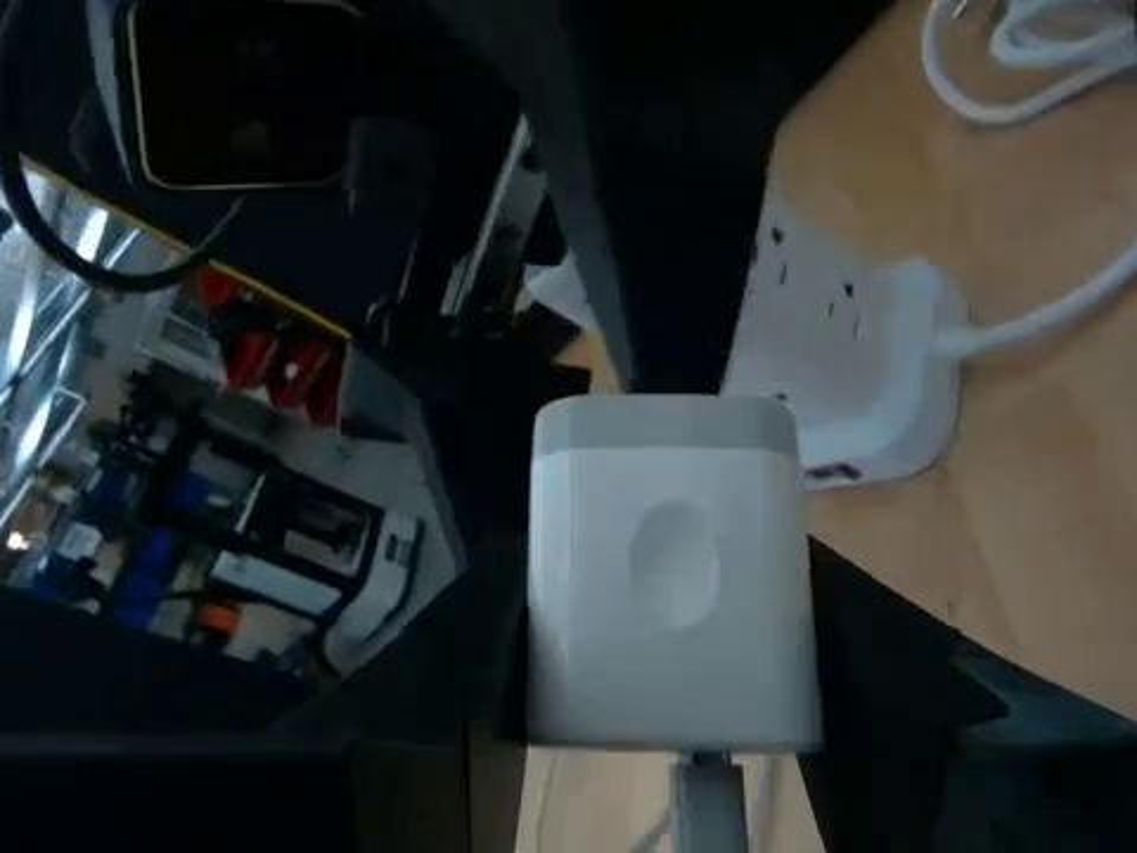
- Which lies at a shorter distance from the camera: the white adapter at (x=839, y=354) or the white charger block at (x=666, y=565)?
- The white charger block
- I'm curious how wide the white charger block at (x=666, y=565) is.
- 30mm
